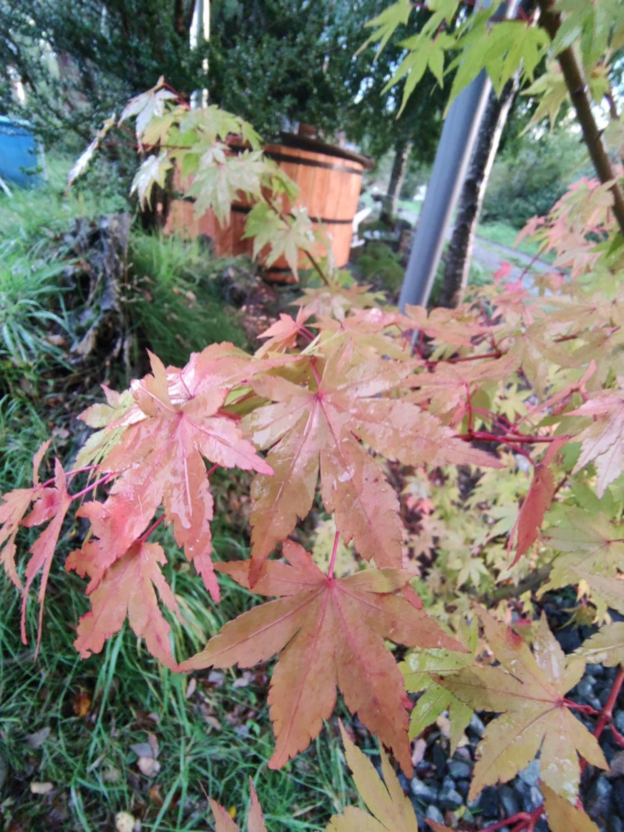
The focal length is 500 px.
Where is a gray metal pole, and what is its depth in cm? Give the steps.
Location: (443, 189)
Edges: (403, 308), (481, 70)
Span in the image = √((481 - 403)² + (308 - 70)²) = 250 px
Actual span ≈ 65.0 cm
Depth = focal length × actual span / span in the image = 500 × 65.0 / 250 = 130.0 cm
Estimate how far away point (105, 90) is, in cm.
162.6
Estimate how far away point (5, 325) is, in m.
1.224
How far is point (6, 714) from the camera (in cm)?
95.5
